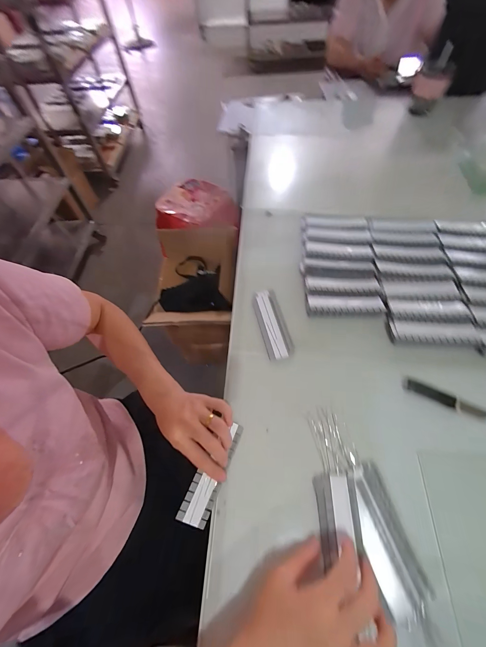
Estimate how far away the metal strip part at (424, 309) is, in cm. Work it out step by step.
Opposite edges: (387, 310), (471, 312)
Actual size ≈ 14.1 cm
Size in pixels = √((471 - 387)² + (312 - 310)²) = 84 px
Focal length ≈ 260 px
Depth = focal length · actual size / size in pixels = 260 · 14.1 / 84 = 43.6 cm
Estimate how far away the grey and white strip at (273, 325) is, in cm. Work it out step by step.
Opposite edges: (261, 291), (284, 359)
Actual size ≈ 12.7 cm
Size in pixels = √((284 - 261)² + (359 - 291)²) = 72 px
Depth = focal length · actual size / size in pixels = 260 · 12.7 / 72 = 45.9 cm
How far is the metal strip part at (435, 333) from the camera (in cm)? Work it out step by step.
Opposite edges: (386, 330), (485, 336)
Actual size ≈ 16.1 cm
Size in pixels = √((485 - 386)² + (336 - 330)²) = 99 px
Depth = focal length · actual size / size in pixels = 260 · 16.1 / 99 = 42.3 cm
